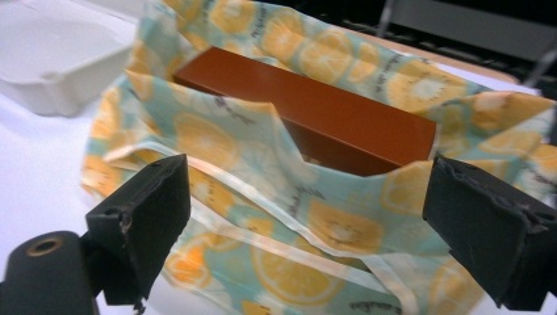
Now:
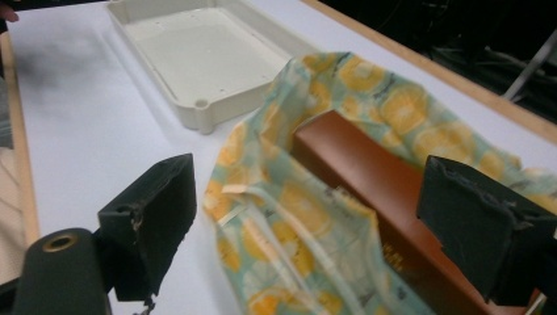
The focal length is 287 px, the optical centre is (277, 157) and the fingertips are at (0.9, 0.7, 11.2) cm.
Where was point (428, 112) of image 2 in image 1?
[304, 28]
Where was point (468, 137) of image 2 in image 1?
[343, 36]
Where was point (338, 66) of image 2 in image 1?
[207, 11]
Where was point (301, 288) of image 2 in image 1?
[224, 222]
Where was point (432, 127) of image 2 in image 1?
[312, 42]
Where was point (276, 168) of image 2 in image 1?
[159, 107]
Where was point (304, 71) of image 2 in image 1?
[166, 9]
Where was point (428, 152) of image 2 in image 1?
[314, 65]
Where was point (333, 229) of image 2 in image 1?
[241, 153]
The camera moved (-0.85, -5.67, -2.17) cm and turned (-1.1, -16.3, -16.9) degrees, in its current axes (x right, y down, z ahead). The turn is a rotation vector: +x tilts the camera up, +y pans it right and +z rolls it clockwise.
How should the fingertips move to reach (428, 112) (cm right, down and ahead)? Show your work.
Match in image 1: (304, 28)
Lens distortion: small
With the camera's turn undone = (304, 28) rotated by (1.1, 16.3, 16.9) degrees = (433, 37)
Parallax in y = 37 - 112 = -75 px
Pixels from centre = 37 - 157 = -120 px
Depth = (focal length * move down - pixels from centre * move ahead) / parallax = (287 * (-5.67) - (-120) * (-2.17)) / (-75) = (-1627.29 - 260.4) / (-75) = -1887.69 / (-75) = 25.2 cm
Right of the camera = (x - centre x) * depth / focal length = (428 - 277) * 25.2 / 287 = 13.3 cm
Down from the camera = (y - centre y) * depth / focal length = (112 - 157) * 25.2 / 287 = -4.0 cm
Offset = (right, down, depth) - fingertips = (13.3, -4.0, 25.2) - (0.9, 0.7, 11.2) = (12.4, -4.7, 14.0) cm
Between the fingers? no
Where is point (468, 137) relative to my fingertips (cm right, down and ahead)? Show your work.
Match in image 1: (343, 36)
Lens distortion: small
With the camera's turn undone = (343, 36) rotated by (1.1, 16.3, 16.9) degrees = (478, 54)
Parallax in y = 54 - 137 = -83 px
Pixels from centre = 54 - 157 = -103 px
Depth = (focal length * move down - pixels from centre * move ahead) / parallax = (287 * (-5.67) - (-103) * (-2.17)) / (-83) = (-1627.29 - 223.51) / (-83) = -1850.8 / (-83) = 22.3 cm
Right of the camera: about 15.0 cm
Down from the camera: about -1.6 cm
Offset = (right, down, depth) - fingertips = (15.0, -1.6, 22.3) - (0.9, 0.7, 11.2) = (14.1, -2.3, 11.1) cm
Between the fingers? no
